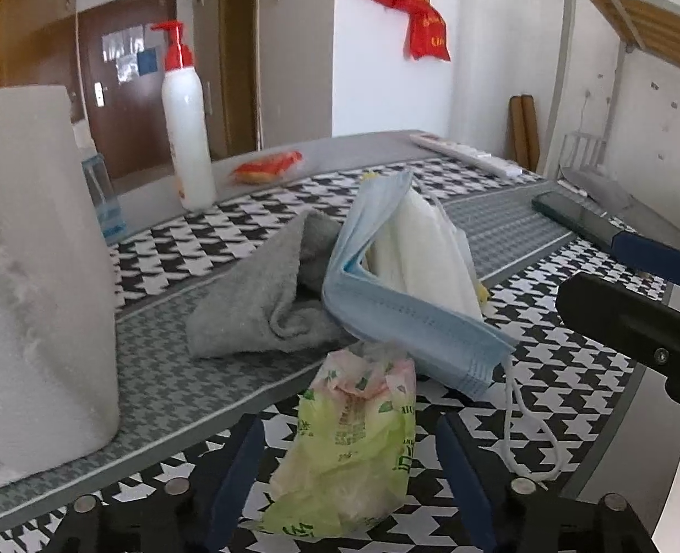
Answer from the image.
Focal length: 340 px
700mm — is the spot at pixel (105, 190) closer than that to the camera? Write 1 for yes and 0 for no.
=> 1
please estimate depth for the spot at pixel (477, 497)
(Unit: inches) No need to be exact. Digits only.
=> 3
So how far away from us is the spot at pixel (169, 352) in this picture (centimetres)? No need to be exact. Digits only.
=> 17
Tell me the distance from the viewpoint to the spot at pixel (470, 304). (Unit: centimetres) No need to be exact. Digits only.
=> 17
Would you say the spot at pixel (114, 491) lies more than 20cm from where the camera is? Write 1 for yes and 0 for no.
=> 0
